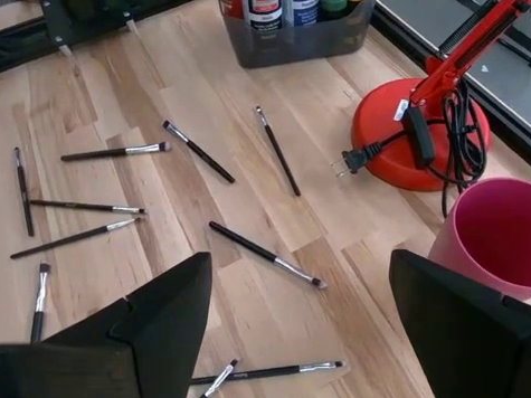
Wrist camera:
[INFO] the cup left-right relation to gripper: right
